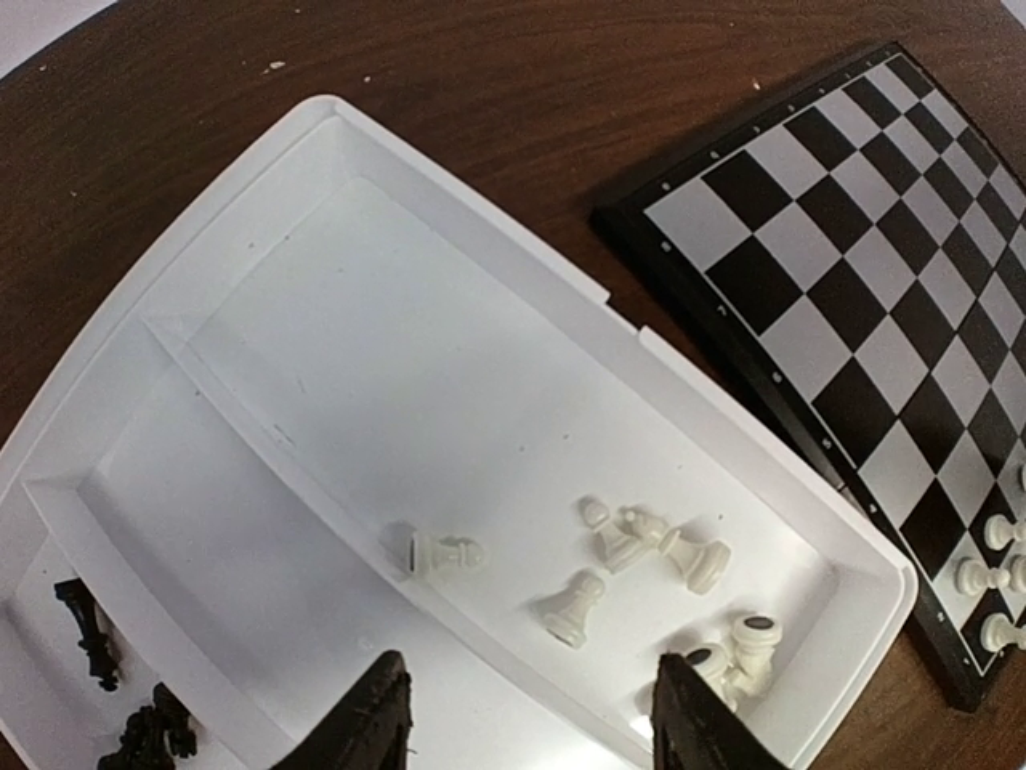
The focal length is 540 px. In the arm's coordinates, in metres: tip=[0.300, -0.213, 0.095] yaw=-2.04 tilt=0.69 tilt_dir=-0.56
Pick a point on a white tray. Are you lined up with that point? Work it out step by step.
White tray: at (347, 360)
Going straight down, the gripper lands at: (516, 620)
Error right in the image ≈ -0.061 m
Error up in the image ≈ 0.089 m
Image right, in the arm's axes = (cos(yaw), sin(yaw)) = (cos(-2.04), sin(-2.04)) = (-0.452, -0.892)
Image up, in the arm's axes = (-sin(yaw), cos(yaw)) = (0.892, -0.452)
Move = error right × image right + error up × image up = -0.061 × (-0.452, -0.892) + 0.089 × (0.892, -0.452) = (0.107, 0.014) m
Goal = tip + move = (0.300, -0.213) + (0.107, 0.014) = (0.407, -0.199) m
Length of the move = √(0.107² + 0.014²) = 0.108 m
Lined up (within 0.02 m)? 0.108 ≥ 0.02, so no
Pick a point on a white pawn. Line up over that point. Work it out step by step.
White pawn: at (565, 621)
Going straight down, the gripper lands at: (516, 620)
Error right in the image ≈ 0.015 m
Error up in the image ≈ 0.001 m
Image right, in the arm's axes = (cos(yaw), sin(yaw)) = (cos(-2.04), sin(-2.04)) = (-0.452, -0.892)
Image up, in the arm's axes = (-sin(yaw), cos(yaw)) = (0.892, -0.452)
Move = error right × image right + error up × image up = 0.015 × (-0.452, -0.892) + 0.001 × (0.892, -0.452) = (-0.006, -0.014) m
Goal = tip + move = (0.300, -0.213) + (-0.006, -0.014) = (0.294, -0.227) m
Length of the move = √((-0.006)² + (-0.014)²) = 0.015 m
Lined up to begin with (within 0.02 m)? 0.015 < 0.02, so yes
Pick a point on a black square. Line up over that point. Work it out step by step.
Black square: at (749, 276)
Going straight down, the gripper lands at: (516, 620)
Error right in the image ≈ 0.088 m
Error up in the image ≈ 0.122 m
Image right, in the arm's axes = (cos(yaw), sin(yaw)) = (cos(-2.04), sin(-2.04)) = (-0.452, -0.892)
Image up, in the arm's axes = (-sin(yaw), cos(yaw)) = (0.892, -0.452)
Move = error right × image right + error up × image up = 0.088 × (-0.452, -0.892) + 0.122 × (0.892, -0.452) = (0.069, -0.134) m
Goal = tip + move = (0.300, -0.213) + (0.069, -0.134) = (0.369, -0.347) m
Length of the move = √(0.069² + (-0.134)²) = 0.151 m
Lined up to begin with (within 0.02 m)? 0.151 ≥ 0.02, so no
